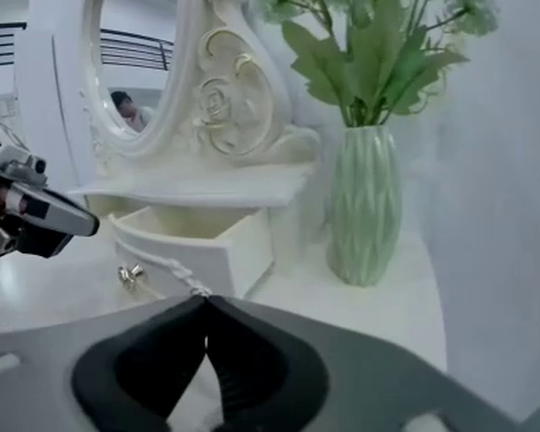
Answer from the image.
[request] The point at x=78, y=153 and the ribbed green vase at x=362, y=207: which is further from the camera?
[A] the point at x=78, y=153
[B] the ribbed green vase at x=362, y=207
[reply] A
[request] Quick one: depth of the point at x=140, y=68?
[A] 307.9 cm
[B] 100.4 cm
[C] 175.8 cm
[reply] A
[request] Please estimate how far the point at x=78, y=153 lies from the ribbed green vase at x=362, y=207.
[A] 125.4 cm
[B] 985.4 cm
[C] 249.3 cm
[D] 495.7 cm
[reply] A
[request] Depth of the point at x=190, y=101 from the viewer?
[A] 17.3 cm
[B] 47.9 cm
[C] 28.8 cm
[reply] C
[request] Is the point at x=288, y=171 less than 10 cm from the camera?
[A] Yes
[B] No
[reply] B
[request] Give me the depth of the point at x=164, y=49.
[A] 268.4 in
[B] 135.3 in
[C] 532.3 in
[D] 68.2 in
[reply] B
